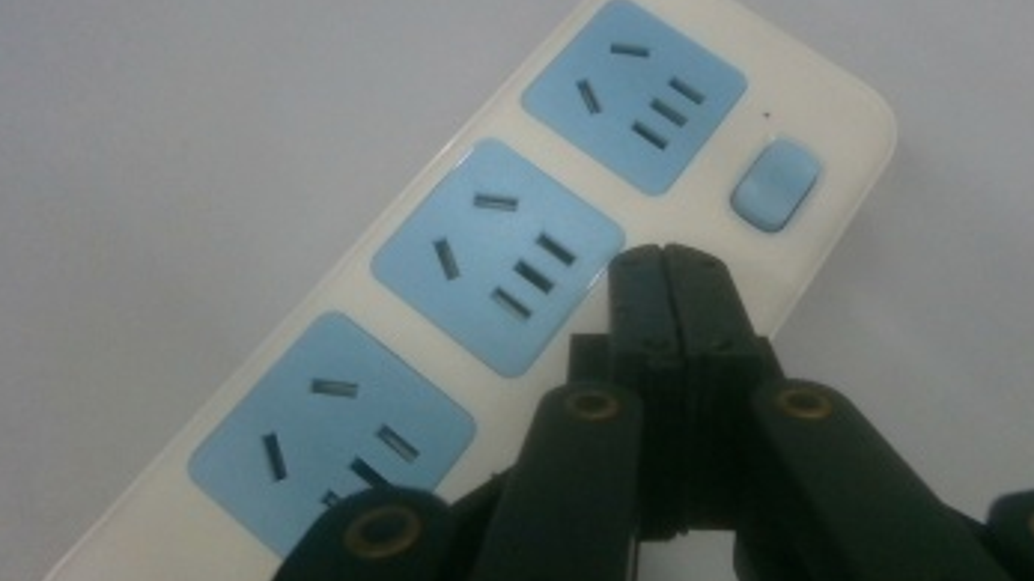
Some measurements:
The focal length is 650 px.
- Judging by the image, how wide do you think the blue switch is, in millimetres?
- 11 mm
